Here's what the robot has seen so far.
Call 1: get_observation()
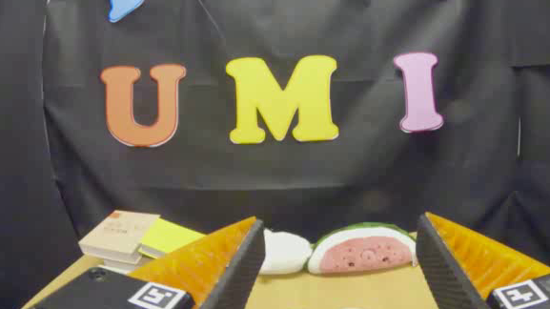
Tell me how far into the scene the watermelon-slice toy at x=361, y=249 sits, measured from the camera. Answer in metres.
Approx. 0.721 meters.

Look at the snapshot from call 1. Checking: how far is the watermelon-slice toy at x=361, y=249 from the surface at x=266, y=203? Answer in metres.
Approx. 0.382 meters.

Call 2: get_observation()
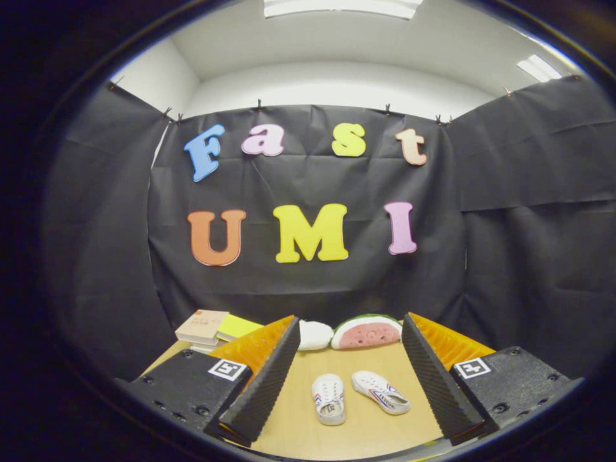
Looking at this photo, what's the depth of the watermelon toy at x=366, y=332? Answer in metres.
Approx. 0.655 meters.

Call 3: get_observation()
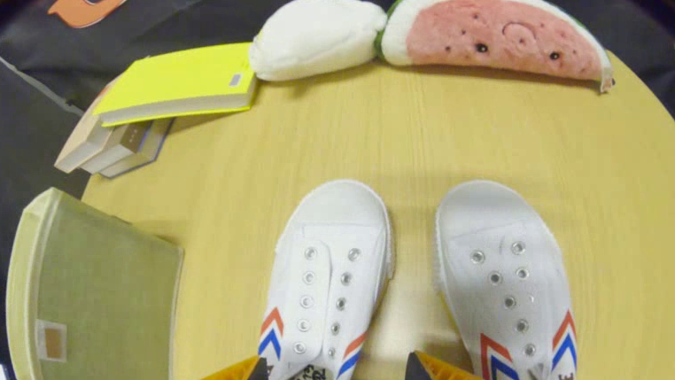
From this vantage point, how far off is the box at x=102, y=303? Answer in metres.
Approx. 0.172 meters.

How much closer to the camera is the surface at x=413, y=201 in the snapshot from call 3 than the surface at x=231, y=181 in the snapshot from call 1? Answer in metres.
0.760 meters.

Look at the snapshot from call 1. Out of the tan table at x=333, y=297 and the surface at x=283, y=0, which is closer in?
The tan table at x=333, y=297.

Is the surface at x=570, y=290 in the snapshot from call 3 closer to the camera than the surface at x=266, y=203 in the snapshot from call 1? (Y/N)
Y.

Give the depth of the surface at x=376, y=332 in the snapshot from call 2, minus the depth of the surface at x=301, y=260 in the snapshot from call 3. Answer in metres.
0.460 meters.

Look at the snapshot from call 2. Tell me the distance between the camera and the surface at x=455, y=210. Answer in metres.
Approx. 0.952 meters.

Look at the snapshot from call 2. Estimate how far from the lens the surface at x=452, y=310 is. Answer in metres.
Approx. 0.902 meters.

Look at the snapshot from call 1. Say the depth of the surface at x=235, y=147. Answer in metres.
Approx. 0.983 meters.

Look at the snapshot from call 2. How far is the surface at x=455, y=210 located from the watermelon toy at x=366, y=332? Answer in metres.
Approx. 0.906 meters.

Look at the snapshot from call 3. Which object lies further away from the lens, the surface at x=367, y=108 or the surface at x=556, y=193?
The surface at x=367, y=108.

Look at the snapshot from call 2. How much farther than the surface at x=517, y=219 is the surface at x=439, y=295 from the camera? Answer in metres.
Approx. 0.384 meters.

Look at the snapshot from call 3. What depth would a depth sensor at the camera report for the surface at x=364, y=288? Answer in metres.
Approx. 0.172 meters.

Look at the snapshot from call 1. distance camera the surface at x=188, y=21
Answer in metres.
Approx. 0.915 meters.

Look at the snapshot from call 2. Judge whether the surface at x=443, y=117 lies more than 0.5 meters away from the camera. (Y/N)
Y.

